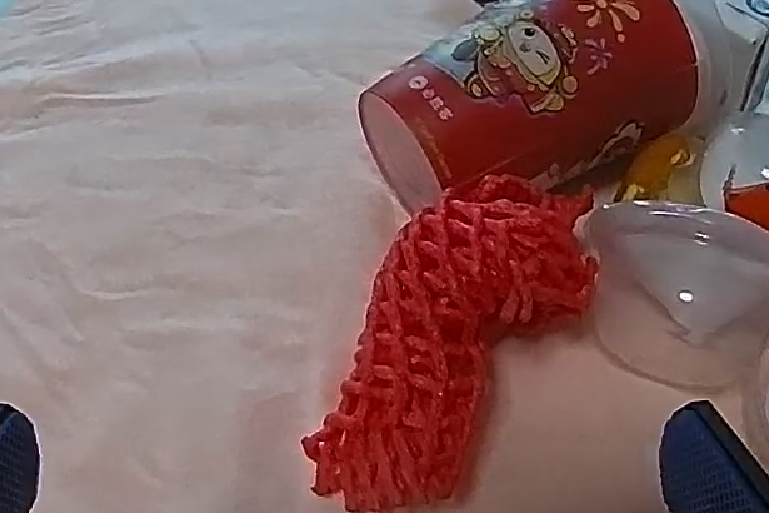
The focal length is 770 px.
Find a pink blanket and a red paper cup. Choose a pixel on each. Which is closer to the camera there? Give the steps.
Pink blanket: pixel (34, 147), depth: about 31.8 cm
Red paper cup: pixel (590, 61), depth: about 23.8 cm
Compare the depths: 23.8 < 31.8
Answer: red paper cup
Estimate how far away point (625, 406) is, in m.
0.216
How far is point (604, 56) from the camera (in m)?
0.239
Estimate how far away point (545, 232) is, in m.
0.204
